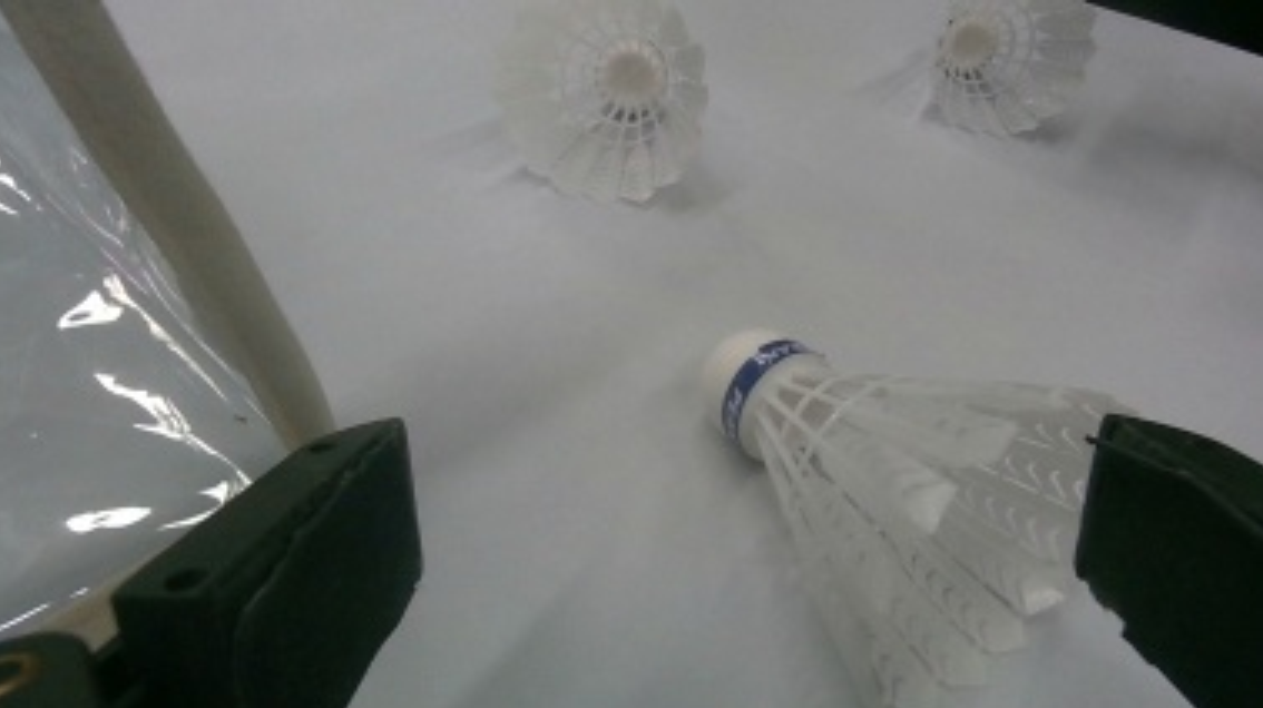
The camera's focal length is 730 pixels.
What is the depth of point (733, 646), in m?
0.135
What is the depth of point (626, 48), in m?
0.221
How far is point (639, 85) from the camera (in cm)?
22.6
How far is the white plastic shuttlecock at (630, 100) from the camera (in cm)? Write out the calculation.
Physical size ≈ 6.4 cm
Edge pixels: (499, 100), (706, 100)
Size in pixels = 706 − 499 = 207 px
Distance from the camera = focal length × physical size ÷ size in pixels = 730 × 6.4 ÷ 207 = 22.6 cm
